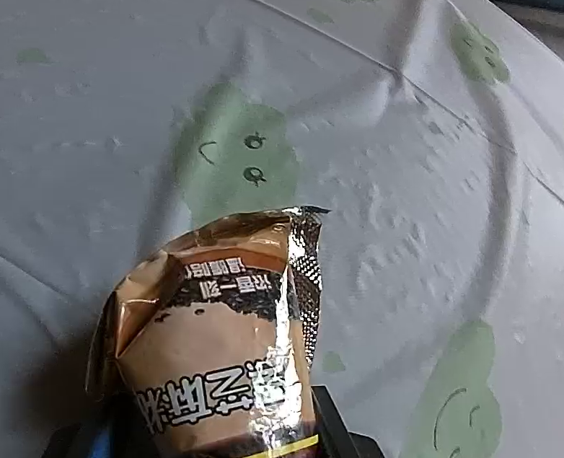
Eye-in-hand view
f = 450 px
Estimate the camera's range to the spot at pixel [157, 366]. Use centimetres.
about 8.7 cm
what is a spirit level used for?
it's used to check whether a surface is level or plumb.
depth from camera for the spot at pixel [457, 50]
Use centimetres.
about 23.9 cm
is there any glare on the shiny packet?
yes, light is reflecting brightly off its right side.
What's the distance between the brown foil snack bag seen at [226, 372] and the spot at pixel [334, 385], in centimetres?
about 5.6 cm
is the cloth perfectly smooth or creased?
creased and wrinkled
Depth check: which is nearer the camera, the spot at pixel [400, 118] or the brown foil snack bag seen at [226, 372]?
the brown foil snack bag seen at [226, 372]
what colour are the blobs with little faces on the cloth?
pale green
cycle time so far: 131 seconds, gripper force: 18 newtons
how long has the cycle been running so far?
it's been running for 131 seconds.
